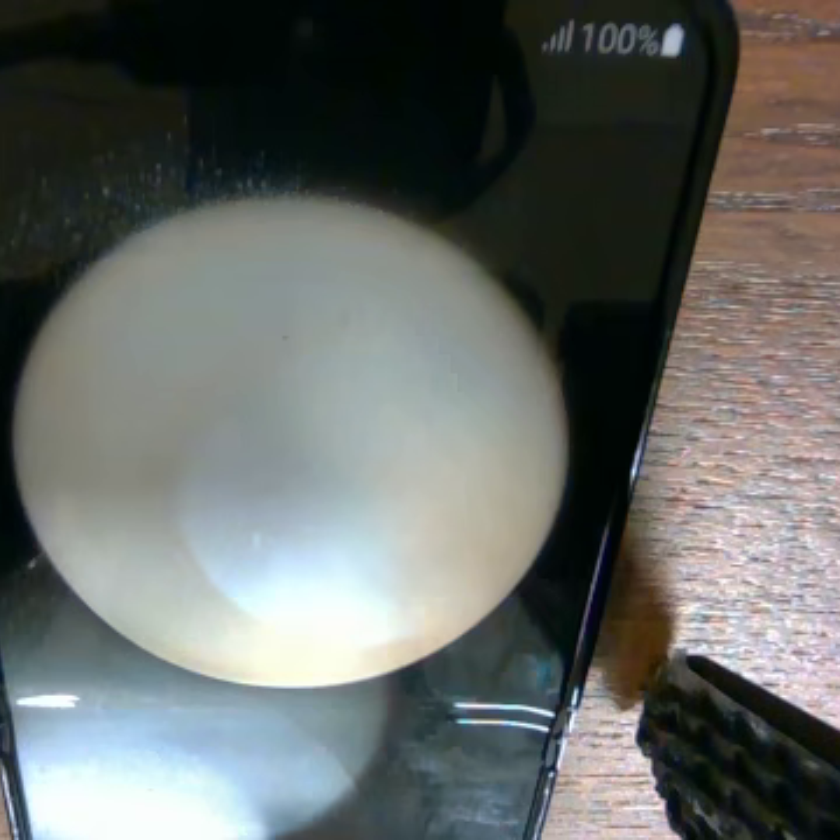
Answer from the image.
To point right at the phone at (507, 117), I need to shift 2 cm to the right and 7 cm up.
